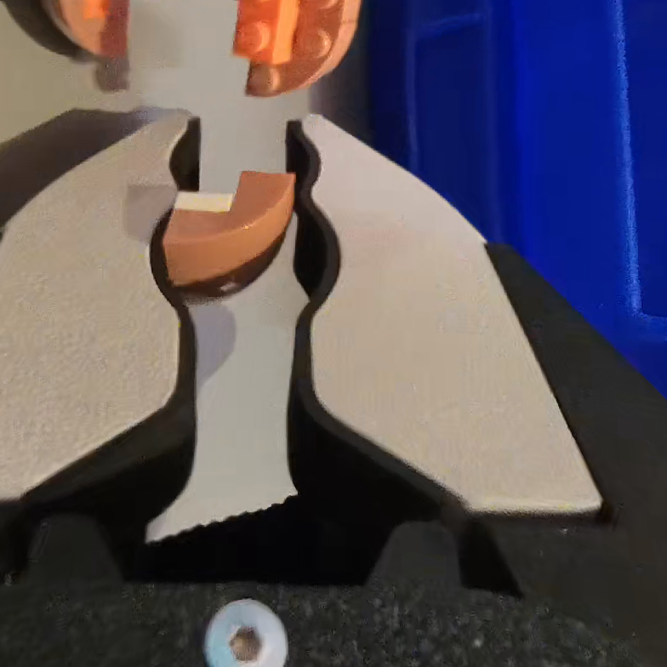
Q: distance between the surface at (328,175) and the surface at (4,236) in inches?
1.9 inches
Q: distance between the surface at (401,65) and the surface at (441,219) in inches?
4.5 inches
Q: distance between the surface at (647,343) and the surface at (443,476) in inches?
3.8 inches
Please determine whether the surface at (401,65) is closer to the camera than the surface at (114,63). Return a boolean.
False
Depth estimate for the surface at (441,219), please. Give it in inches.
4.0 inches
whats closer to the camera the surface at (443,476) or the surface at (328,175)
The surface at (443,476)
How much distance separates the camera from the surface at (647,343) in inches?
6.0 inches
